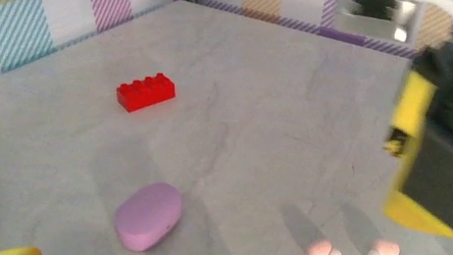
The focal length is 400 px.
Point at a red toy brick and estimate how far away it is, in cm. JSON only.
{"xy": [140, 94], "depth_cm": 47.3}
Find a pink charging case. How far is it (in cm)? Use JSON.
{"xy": [148, 214], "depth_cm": 31.4}
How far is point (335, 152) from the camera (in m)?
0.43
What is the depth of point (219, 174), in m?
0.39
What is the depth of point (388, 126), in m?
0.48
